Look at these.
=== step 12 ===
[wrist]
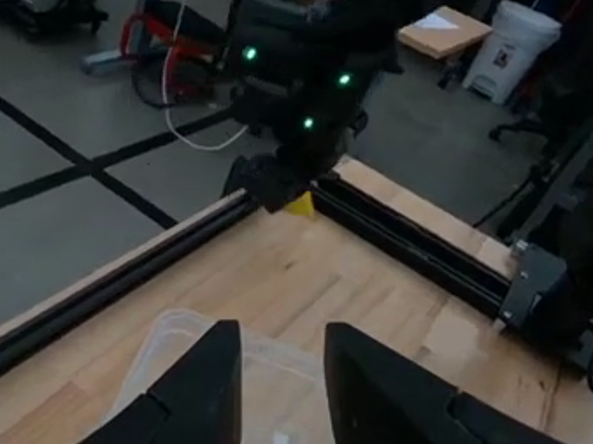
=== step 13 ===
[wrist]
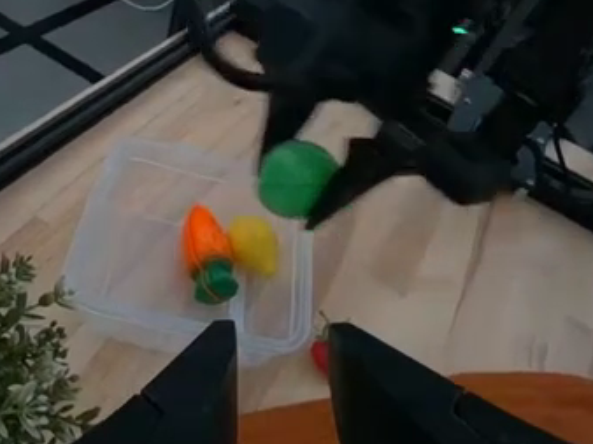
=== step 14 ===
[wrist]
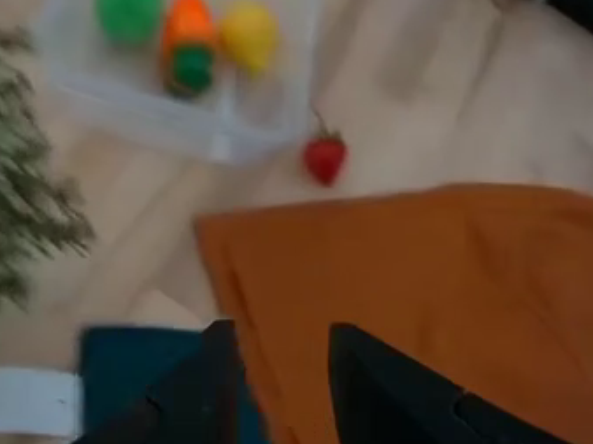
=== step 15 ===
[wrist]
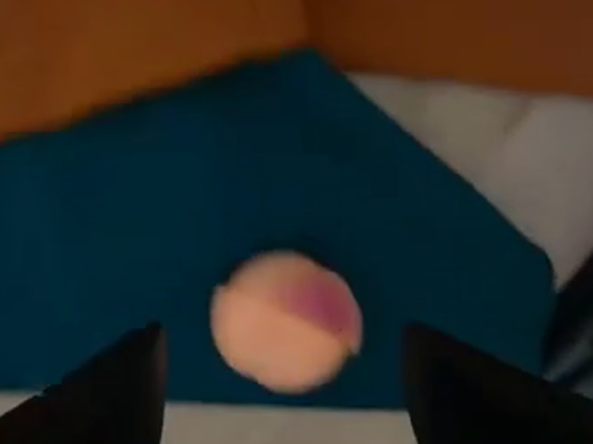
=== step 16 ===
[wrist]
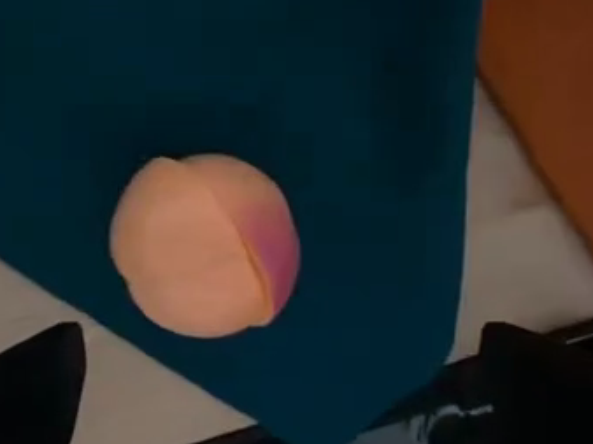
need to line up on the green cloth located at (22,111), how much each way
The horizontal and vertical correction to target the green cloth located at (22,111) is 7.3 centimetres to the left and 3.9 centimetres up.
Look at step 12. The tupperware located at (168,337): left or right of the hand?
Measured against the claw, the tupperware located at (168,337) lies left.
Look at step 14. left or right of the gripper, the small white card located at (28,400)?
With respect to the fingers, the small white card located at (28,400) is located on the left.
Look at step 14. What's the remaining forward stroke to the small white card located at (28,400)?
Ignoring sideways offset, the small white card located at (28,400) is ahead of the fingertips along the gripper's axis by 16.5 centimetres.
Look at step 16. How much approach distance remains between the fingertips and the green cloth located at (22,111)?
The fingertips would draw even with the green cloth located at (22,111) after a forward move of 7.5 centimetres.
